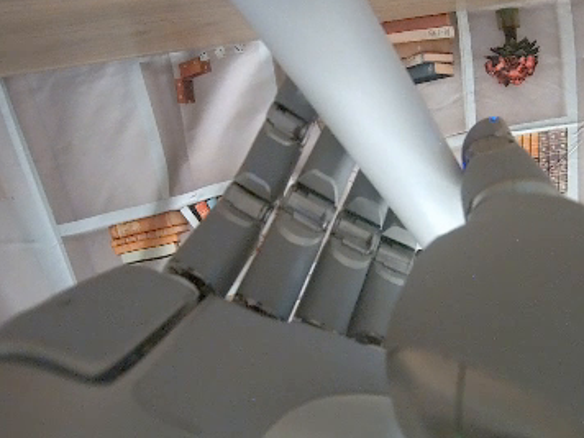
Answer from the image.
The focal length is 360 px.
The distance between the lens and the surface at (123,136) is 589 millimeters.
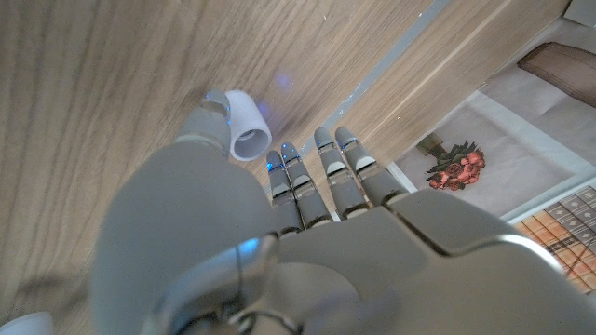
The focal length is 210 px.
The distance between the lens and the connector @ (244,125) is 143 millimeters.
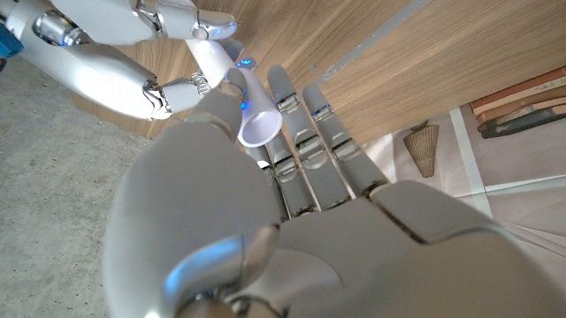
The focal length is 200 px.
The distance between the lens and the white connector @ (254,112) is 128 millimeters.
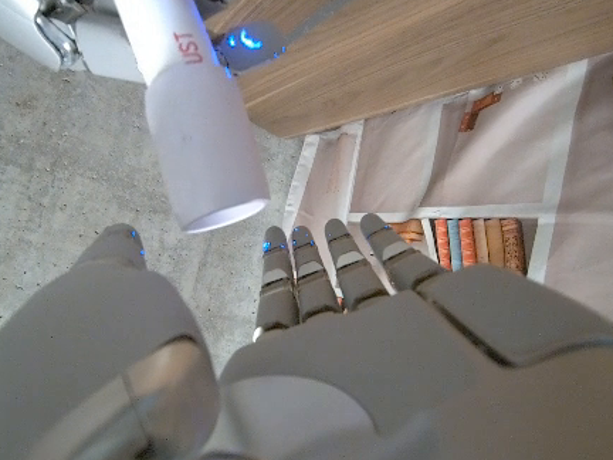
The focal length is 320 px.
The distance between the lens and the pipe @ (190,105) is 99 millimeters.
